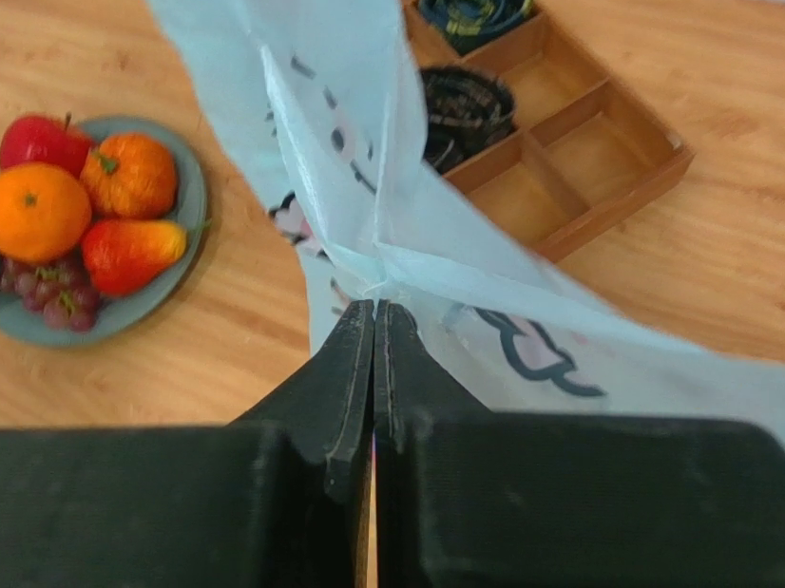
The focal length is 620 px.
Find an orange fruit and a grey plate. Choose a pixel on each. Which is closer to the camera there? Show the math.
Orange fruit: pixel (36, 214), depth ≈ 44.3 cm
Grey plate: pixel (125, 311), depth ≈ 49.4 cm
Comparison: 44.3 < 49.4
Closer to the camera: orange fruit
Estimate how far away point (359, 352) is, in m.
0.109
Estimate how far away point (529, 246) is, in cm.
48.0
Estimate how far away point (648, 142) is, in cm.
47.9
